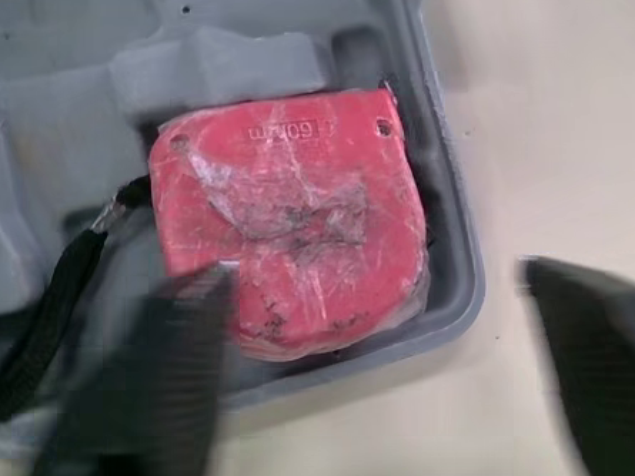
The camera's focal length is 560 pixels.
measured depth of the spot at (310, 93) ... 131mm
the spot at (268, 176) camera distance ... 121mm
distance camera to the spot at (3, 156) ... 130mm
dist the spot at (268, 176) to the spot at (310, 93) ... 25mm
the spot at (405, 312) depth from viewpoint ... 128mm
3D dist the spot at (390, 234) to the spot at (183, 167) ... 47mm
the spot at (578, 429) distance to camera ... 84mm
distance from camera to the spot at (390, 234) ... 122mm
